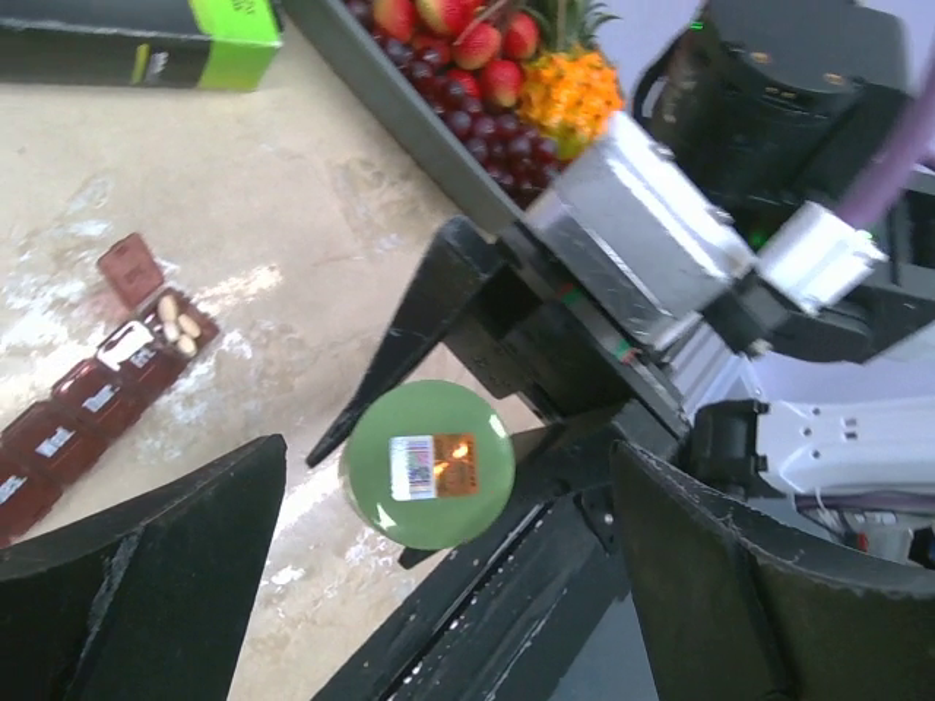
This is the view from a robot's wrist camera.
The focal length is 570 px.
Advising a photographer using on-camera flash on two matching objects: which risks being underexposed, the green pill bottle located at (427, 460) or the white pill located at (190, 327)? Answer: The white pill.
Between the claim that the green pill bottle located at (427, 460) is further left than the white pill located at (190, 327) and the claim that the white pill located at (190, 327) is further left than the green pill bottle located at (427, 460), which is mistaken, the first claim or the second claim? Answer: The first claim.
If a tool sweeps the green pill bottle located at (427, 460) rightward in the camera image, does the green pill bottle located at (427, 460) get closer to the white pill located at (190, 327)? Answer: No.
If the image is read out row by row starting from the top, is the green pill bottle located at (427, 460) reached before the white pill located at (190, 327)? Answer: No.
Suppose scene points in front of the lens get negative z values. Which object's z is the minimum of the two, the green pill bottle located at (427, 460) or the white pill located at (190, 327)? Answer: The white pill.
